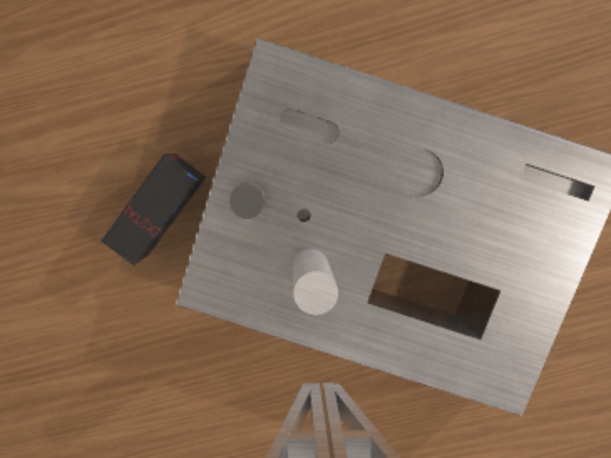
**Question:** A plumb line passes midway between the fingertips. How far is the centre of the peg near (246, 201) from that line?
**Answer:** 5 cm

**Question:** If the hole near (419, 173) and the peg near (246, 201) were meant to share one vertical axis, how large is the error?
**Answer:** 7 cm

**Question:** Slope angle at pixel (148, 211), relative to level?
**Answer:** 0°

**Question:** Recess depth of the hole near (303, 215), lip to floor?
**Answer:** 1 cm

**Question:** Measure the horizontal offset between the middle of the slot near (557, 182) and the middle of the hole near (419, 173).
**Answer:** 6 cm

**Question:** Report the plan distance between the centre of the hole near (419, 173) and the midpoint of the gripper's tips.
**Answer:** 7 cm

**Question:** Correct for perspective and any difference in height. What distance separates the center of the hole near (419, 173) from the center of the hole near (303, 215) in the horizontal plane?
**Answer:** 5 cm

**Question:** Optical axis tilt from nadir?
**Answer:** 8°

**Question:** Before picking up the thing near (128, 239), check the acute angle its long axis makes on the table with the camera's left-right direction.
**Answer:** 52°

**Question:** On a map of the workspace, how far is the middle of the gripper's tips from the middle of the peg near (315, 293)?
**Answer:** 1 cm

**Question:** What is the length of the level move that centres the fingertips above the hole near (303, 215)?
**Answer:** 3 cm

